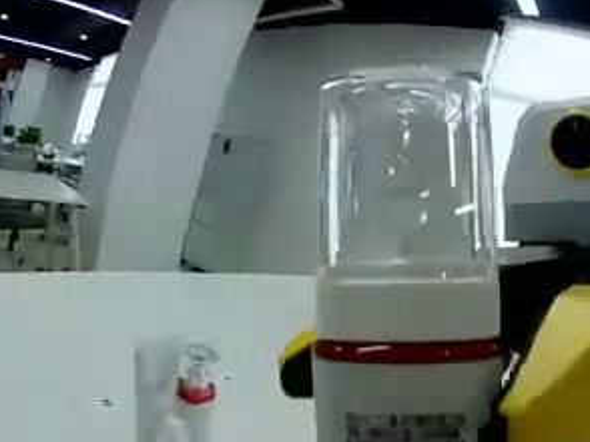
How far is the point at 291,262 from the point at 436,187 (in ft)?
10.42

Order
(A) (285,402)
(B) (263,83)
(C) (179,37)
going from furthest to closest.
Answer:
(B) (263,83), (C) (179,37), (A) (285,402)

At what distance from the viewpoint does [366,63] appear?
3.11m

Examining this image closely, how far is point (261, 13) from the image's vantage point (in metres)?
3.71

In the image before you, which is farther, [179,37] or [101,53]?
[101,53]

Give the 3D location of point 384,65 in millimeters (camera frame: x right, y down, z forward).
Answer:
(610, -1190, 3016)

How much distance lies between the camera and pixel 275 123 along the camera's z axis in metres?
3.53

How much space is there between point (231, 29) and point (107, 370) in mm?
2746

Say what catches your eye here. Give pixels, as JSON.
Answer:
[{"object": "white table", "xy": [1, 428]}]

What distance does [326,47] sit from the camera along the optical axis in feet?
11.09

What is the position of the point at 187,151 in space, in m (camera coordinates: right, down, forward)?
(-0.764, -0.494, 2.898)

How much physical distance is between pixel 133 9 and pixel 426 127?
5154mm

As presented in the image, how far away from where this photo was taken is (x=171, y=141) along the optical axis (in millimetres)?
2789

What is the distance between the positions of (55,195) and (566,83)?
315.1 centimetres

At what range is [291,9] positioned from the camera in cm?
351.0

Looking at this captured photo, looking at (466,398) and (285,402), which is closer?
(466,398)

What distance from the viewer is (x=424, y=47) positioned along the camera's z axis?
9.331ft

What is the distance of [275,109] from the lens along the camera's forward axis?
3.56 metres
